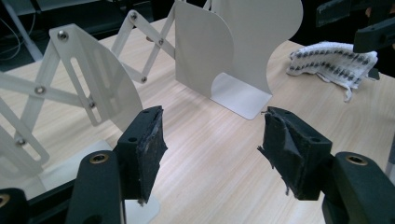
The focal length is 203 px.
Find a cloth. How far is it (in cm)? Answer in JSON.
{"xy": [333, 64], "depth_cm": 39.9}
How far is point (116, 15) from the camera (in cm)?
115.8
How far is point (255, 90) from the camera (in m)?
0.384
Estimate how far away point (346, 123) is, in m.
0.332
